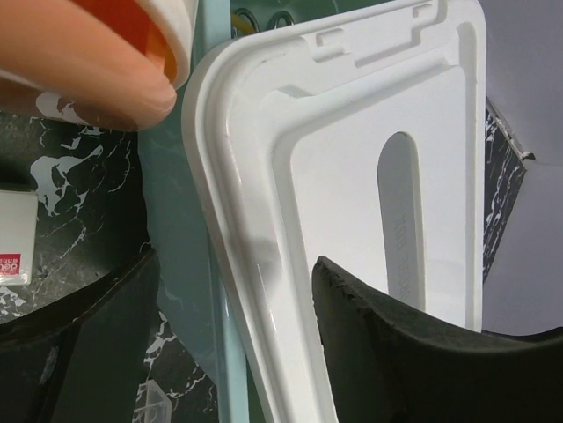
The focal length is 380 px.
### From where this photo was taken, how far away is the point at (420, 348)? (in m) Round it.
0.06 m

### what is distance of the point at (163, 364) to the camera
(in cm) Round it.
33 cm

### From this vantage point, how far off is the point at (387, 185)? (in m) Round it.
0.21 m

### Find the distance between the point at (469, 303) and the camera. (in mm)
320 mm

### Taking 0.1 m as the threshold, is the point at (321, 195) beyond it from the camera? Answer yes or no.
yes

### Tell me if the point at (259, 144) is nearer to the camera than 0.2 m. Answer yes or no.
yes

